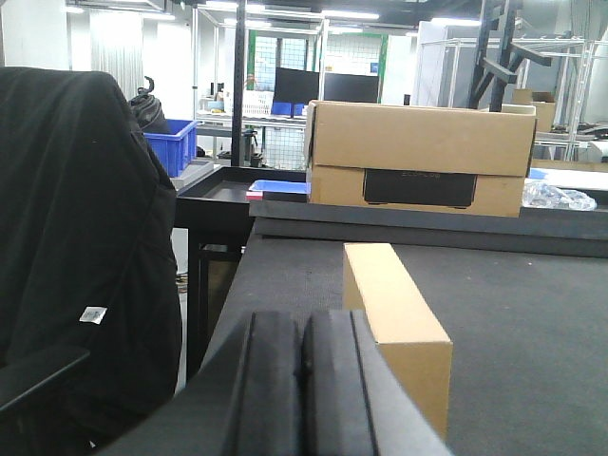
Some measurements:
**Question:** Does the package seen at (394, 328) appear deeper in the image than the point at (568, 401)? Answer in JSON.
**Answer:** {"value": false}

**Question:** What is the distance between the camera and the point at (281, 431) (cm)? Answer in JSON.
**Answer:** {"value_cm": 6.9}

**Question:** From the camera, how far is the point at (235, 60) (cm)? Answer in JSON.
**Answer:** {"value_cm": 201.2}

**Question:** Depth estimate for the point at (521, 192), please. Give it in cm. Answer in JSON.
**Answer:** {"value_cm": 104.5}

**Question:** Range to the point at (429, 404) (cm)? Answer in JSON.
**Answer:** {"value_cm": 34.1}

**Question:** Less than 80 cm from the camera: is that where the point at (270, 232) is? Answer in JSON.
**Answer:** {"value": false}

